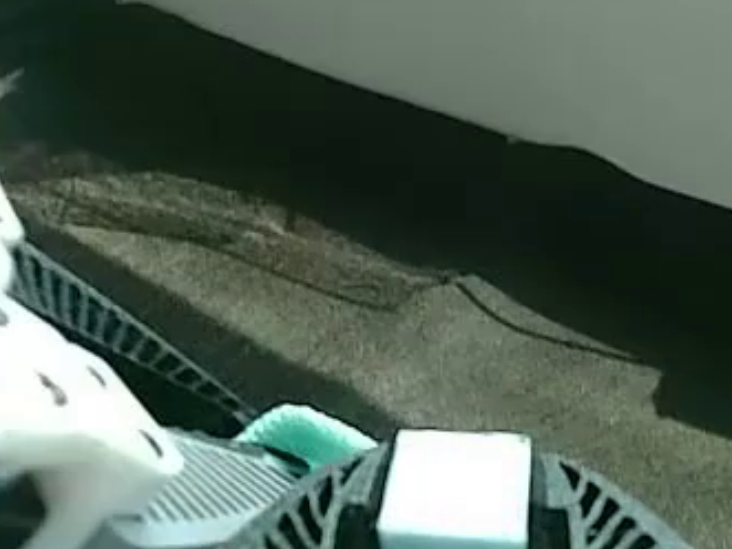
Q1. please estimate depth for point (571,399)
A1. 44.6 cm

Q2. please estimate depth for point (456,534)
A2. 11.3 cm

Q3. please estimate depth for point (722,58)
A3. 42.6 cm

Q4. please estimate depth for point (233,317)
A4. 52.0 cm

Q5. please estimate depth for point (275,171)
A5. 60.9 cm

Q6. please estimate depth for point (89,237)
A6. 58.7 cm

